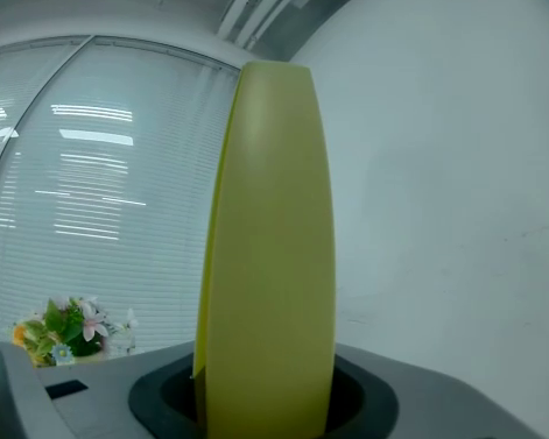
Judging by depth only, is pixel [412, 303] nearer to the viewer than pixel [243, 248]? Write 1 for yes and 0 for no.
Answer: 0
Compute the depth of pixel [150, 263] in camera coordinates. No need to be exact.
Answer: About 56 cm
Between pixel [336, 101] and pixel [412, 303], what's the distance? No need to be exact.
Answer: About 82 cm
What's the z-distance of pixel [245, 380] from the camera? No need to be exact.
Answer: About 5 cm
